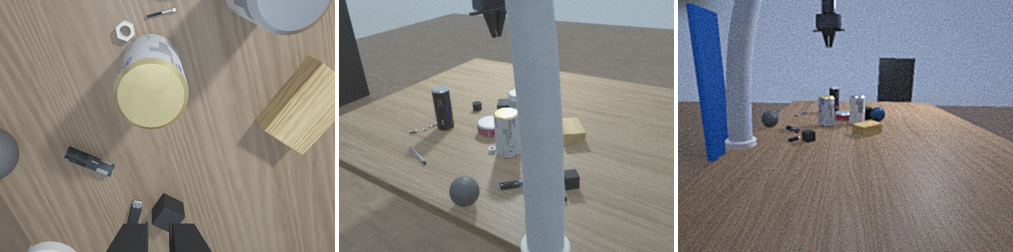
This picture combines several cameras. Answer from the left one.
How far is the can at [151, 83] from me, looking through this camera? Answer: About 11.3 inches
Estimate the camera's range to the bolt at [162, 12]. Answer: About 14.8 inches
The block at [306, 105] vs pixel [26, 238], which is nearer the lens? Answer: The block at [306, 105]
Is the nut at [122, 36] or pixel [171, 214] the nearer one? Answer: The nut at [122, 36]
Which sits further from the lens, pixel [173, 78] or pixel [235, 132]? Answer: Pixel [235, 132]
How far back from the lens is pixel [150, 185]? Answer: About 18.8 inches
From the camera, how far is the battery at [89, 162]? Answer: About 17.2 inches
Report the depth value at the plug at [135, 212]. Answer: About 19.0 inches
